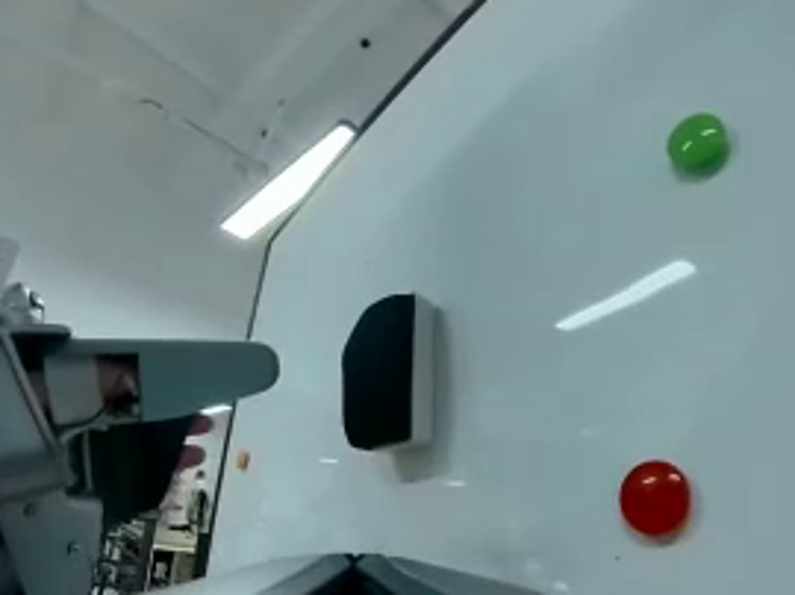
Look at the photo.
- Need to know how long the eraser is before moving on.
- I make the eraser about 11.1 cm.
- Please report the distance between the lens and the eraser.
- About 30.5 cm.
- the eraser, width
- My estimate is 6.9 cm.
